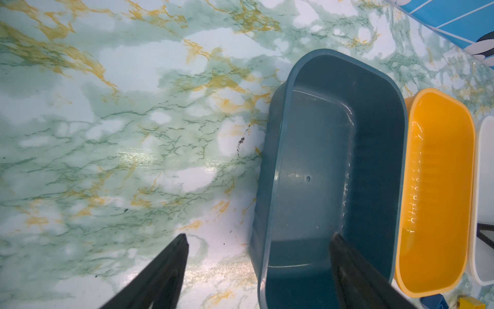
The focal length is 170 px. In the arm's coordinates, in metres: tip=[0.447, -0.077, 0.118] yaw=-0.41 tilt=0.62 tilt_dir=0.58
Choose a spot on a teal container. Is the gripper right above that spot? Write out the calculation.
Teal container: at (332, 175)
Going straight down, the gripper lands at: (220, 197)
Offset right in the image ≈ 0.152 m
Offset up in the image ≈ 0.015 m
Image right, in the arm's axes = (cos(yaw), sin(yaw)) = (cos(-0.41), sin(-0.41)) = (0.917, -0.399)
Image up, in the arm's axes = (-sin(yaw), cos(yaw)) = (0.399, 0.917)
Move = offset right × image right + offset up × image up = 0.152 × (0.917, -0.399) + 0.015 × (0.399, 0.917) = (0.145, -0.047) m
Goal = tip + move = (0.447, -0.077) + (0.145, -0.047) = (0.592, -0.124) m
Length of the move = √(0.145² + (-0.047)²) = 0.152 m
Lined up (within 0.02 m)? 0.152 ≥ 0.02, so no
